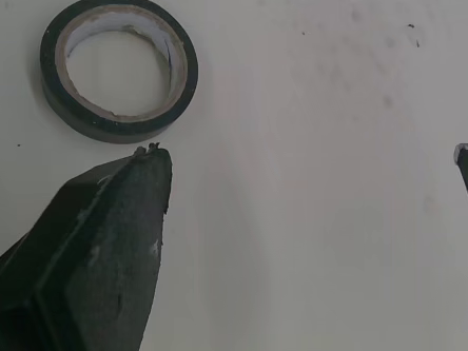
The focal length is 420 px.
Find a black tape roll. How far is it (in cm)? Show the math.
Pixel: (110, 12)
Opposite edges: (41, 68), (197, 68)
Size in the image = 197 − 41 = 156 px
Physical size ≈ 5.1 cm
Distance = focal length × physical size / size in the image = 420 × 5.1 / 156 = 13.7 cm
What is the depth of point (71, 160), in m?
0.14
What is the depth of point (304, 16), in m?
0.20
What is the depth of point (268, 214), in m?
0.16
